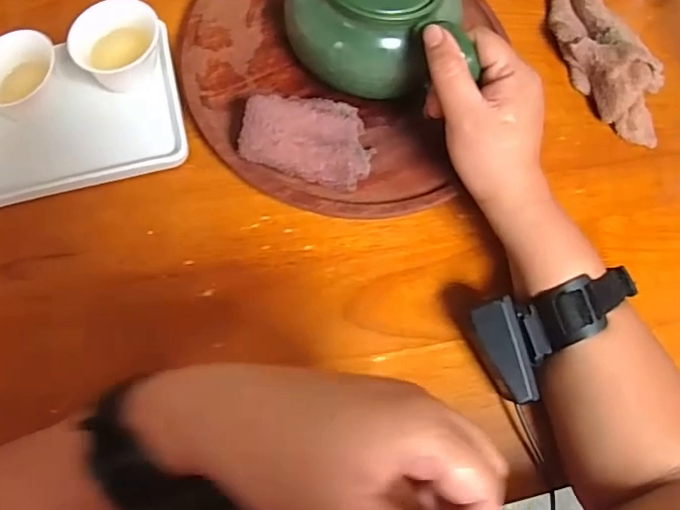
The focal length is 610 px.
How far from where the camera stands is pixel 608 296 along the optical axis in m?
0.345

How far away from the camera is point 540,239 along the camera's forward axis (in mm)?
349

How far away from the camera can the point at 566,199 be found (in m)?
0.431

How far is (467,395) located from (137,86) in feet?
1.021

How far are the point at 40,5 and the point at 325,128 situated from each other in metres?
0.289

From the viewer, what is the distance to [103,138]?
1.307ft

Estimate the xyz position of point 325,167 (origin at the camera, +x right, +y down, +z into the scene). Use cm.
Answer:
(-0.8, -5.4, 37.7)

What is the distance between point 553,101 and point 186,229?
0.300 meters

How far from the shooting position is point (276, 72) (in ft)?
1.380

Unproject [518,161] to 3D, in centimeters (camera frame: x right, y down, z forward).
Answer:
(10.6, -5.4, 34.5)

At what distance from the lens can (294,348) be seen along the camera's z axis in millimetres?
388

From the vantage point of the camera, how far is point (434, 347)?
39.3 centimetres

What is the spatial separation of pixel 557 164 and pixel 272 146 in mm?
219

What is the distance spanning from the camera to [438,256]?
0.411 m

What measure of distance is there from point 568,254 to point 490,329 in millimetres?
66

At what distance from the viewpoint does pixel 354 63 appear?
0.379 m

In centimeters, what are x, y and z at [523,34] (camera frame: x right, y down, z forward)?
(15.8, -18.0, 46.9)
